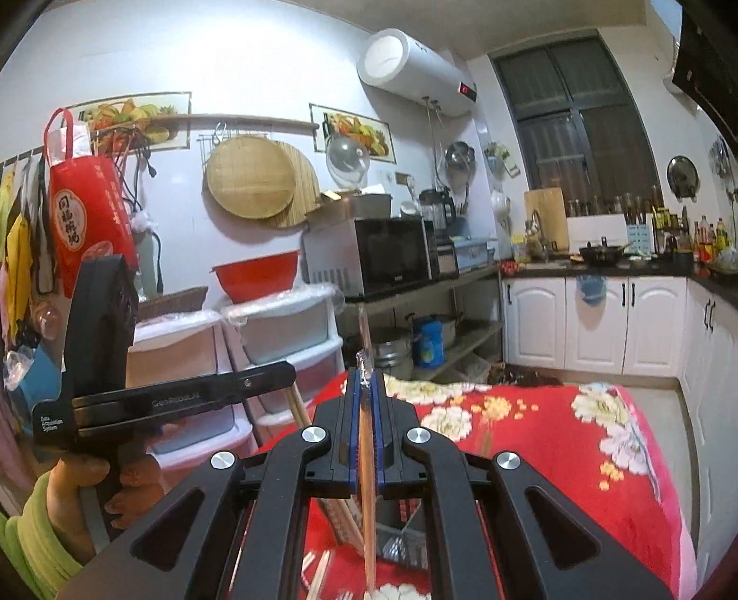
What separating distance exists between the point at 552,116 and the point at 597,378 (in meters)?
2.028

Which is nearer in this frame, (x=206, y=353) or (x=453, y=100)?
(x=206, y=353)

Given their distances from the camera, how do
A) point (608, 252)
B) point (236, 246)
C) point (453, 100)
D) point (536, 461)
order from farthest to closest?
1. point (453, 100)
2. point (608, 252)
3. point (236, 246)
4. point (536, 461)

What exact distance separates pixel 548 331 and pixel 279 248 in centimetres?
157.5

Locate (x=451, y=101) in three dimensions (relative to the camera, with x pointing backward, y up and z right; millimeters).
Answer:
(-1597, 1357, 565)

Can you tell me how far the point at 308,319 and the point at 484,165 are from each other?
1.777 meters

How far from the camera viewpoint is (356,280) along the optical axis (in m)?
0.970

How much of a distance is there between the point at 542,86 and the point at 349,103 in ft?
5.722

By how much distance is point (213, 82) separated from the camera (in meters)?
0.856

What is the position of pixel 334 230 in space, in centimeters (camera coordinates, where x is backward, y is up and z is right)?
(-100.7, 24.8, -12.3)

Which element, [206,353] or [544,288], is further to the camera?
[544,288]

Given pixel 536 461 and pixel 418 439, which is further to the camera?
pixel 536 461

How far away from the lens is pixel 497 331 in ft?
5.732

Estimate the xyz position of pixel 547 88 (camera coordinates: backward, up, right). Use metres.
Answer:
(-1.600, 1.776, 1.504)

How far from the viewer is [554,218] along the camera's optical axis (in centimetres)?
177.5

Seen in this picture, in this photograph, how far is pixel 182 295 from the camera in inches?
25.30

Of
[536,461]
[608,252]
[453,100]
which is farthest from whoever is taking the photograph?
[453,100]

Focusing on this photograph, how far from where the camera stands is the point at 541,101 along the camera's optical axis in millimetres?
1689

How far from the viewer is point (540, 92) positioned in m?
1.661

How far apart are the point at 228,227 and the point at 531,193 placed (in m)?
2.064

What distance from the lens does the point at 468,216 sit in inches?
78.91

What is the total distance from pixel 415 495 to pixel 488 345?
1.900m

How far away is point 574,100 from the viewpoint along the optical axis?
4.824 feet
